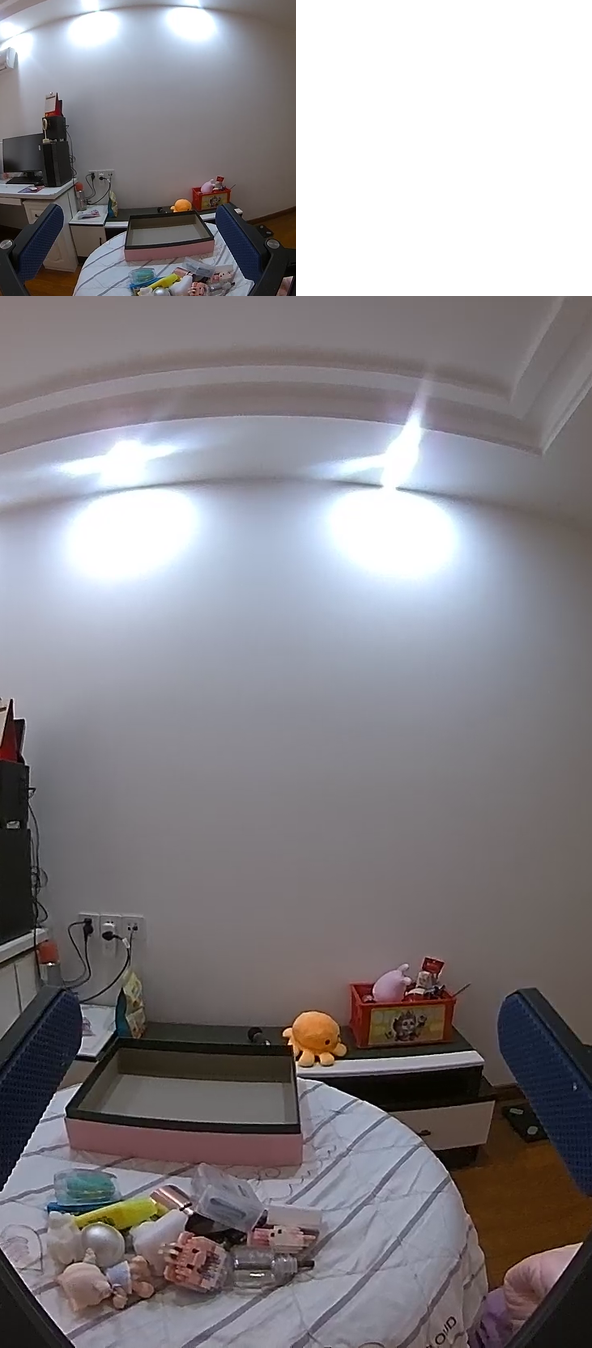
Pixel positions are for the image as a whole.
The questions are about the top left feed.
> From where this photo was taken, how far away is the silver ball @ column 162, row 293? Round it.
Roughly 30 cm
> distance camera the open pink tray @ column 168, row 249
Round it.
Roughly 48 cm
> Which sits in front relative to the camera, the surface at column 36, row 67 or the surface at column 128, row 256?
The surface at column 128, row 256
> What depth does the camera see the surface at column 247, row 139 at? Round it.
Roughly 170 cm
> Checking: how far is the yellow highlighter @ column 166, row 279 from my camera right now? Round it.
Roughly 34 cm
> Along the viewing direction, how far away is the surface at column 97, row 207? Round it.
Roughly 158 cm
